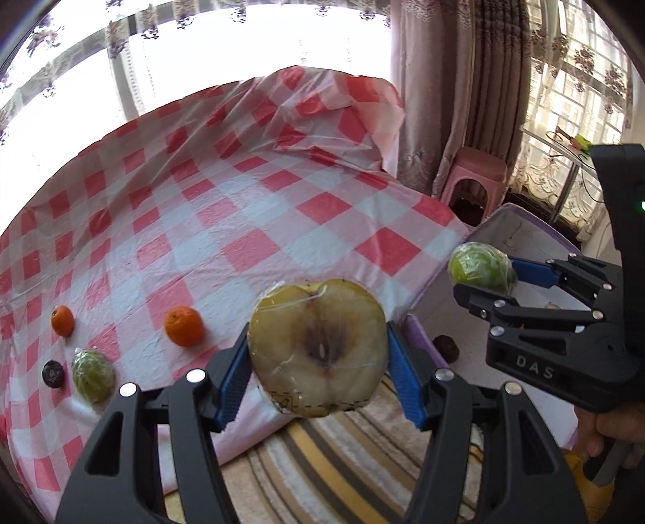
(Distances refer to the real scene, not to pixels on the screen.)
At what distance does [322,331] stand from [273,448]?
12.4cm

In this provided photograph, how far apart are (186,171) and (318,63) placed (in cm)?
58.5

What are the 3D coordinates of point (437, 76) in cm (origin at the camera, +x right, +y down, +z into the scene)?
(46.0, -74.8, 68.5)

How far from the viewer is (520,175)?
3.859 feet

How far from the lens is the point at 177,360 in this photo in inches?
7.58

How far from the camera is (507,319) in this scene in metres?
0.097

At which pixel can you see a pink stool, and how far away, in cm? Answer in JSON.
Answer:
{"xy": [474, 177], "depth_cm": 91.6}

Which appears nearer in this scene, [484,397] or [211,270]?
[484,397]

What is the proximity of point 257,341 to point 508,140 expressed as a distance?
1.577m

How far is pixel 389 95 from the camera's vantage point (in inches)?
13.65

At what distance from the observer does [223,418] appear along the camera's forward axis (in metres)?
0.064

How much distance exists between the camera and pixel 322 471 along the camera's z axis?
0.416ft

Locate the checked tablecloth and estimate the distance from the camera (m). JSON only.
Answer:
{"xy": [250, 210], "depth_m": 0.334}

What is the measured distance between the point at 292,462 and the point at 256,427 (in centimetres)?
3.9

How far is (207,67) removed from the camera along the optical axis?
0.459m

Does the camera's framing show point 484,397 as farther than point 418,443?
No

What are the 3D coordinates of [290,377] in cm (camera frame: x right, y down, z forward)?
(-1.2, 4.5, 9.2)

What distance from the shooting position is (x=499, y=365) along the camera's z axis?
0.278 ft

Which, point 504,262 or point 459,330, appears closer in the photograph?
point 504,262

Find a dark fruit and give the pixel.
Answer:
(53, 374)

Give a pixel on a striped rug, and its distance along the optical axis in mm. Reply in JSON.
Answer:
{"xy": [343, 456], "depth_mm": 134}

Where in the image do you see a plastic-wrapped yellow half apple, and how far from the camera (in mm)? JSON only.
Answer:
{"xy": [319, 347], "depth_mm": 98}
